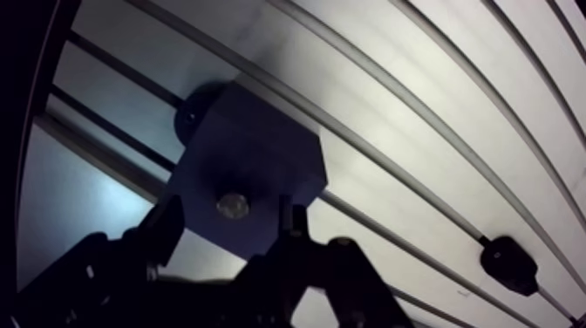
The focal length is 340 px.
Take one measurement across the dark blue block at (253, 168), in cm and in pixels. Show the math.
Real size ≈ 9.5 cm
Edge pixels: (208, 239), (287, 116)
Size in pixels = √((287 - 208)² + (239 - 116)²) = 146 px
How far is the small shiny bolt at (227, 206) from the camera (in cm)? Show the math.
Real size ≈ 1.8 cm
Edge pixels: (216, 206), (248, 206)
Size in pixels = 248 - 216 = 32 px
Depth = focal length × real size / size in pixels = 340 × 1.8 / 32 = 19.1 cm
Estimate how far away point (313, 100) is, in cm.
22.9
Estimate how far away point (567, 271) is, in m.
0.319
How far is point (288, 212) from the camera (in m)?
0.153
